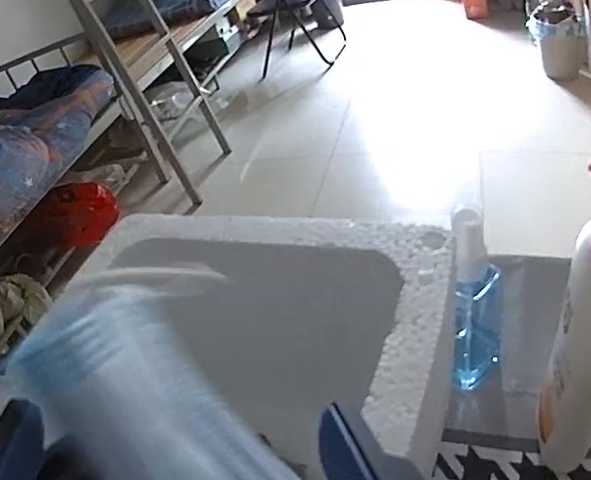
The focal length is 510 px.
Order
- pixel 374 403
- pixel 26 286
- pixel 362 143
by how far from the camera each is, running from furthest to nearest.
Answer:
pixel 362 143 > pixel 26 286 > pixel 374 403

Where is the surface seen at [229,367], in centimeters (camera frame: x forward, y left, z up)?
(28.1, 3.7, -7.3)

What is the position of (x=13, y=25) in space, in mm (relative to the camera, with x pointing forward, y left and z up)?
(2422, 1560, 1301)

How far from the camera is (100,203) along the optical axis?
175.5 cm

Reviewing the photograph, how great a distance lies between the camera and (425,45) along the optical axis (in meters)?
2.668

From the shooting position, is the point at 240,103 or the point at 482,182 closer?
the point at 482,182

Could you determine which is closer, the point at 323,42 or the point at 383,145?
the point at 383,145

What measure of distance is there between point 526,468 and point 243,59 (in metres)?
3.153

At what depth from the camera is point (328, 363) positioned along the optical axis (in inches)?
9.92

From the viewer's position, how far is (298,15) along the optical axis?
301.1 centimetres

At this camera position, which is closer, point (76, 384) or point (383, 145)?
point (76, 384)

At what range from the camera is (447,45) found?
8.502 ft

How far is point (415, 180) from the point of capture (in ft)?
5.821

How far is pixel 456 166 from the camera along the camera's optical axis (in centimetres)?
178.5

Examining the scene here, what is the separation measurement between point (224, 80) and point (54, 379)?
9.859 feet

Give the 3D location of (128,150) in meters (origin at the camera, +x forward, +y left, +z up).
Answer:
(2.288, 0.779, 0.437)

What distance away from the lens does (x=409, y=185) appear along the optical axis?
5.788ft

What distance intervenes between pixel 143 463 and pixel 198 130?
8.154 ft

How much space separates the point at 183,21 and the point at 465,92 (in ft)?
5.301

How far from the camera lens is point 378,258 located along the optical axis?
0.657ft

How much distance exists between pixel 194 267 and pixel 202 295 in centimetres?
1.8

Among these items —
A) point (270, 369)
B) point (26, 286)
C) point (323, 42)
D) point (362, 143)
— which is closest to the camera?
point (270, 369)

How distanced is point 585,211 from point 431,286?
159.2cm
